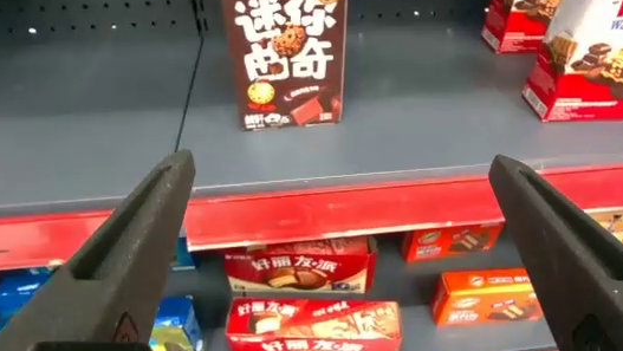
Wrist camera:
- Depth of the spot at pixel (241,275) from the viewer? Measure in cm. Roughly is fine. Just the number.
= 58
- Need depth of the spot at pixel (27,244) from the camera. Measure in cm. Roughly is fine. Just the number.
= 26
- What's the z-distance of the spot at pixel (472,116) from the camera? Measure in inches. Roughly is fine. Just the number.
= 12
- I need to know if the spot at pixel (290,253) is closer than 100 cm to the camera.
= yes
